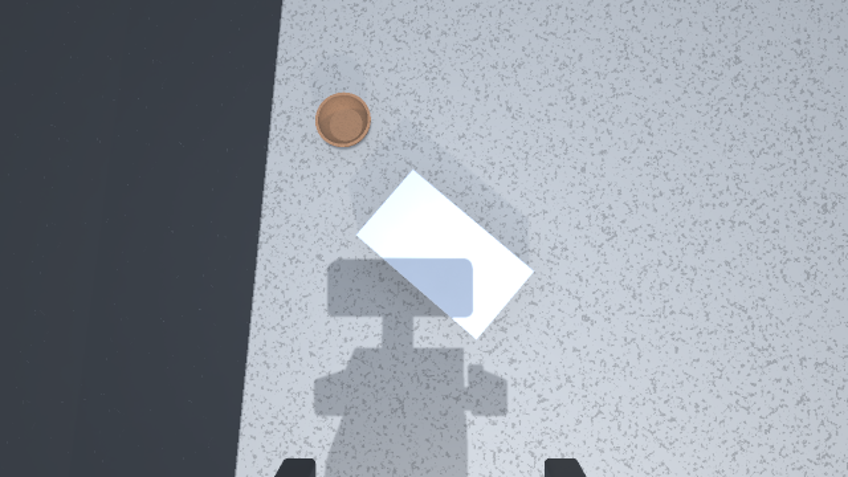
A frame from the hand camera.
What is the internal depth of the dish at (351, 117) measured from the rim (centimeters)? 1.5
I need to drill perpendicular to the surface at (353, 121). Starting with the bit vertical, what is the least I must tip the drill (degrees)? 1
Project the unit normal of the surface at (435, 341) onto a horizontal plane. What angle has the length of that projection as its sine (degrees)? 0
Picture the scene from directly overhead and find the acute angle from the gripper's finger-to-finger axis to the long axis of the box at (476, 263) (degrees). 41
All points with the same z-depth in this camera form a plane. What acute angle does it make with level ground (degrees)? 6
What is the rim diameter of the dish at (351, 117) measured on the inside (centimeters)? 4.5
